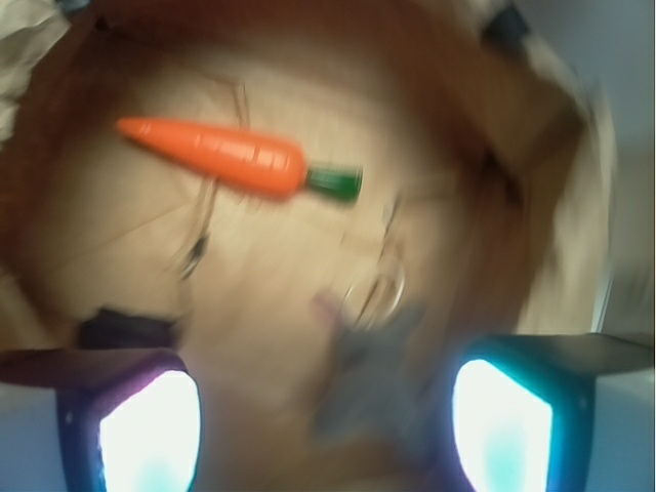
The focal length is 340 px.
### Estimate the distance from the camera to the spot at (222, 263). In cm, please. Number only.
19.5

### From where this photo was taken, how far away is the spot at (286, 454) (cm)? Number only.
20.1

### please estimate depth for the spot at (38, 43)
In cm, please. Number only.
10.0

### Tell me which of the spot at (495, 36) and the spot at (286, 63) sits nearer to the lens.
spot at (495, 36)

